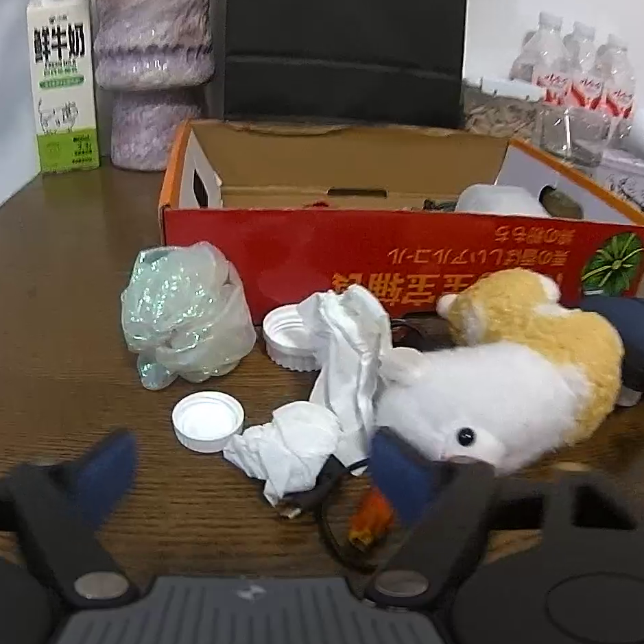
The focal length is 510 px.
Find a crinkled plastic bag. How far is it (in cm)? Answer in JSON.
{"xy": [184, 323], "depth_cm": 21.8}
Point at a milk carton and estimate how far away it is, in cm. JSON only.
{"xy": [61, 80], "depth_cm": 51.5}
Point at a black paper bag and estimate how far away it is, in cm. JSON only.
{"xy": [343, 2], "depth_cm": 46.1}
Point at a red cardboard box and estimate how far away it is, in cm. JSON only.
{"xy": [407, 255], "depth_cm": 26.9}
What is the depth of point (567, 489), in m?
0.08
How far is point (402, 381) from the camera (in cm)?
18.6
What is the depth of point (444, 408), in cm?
17.4
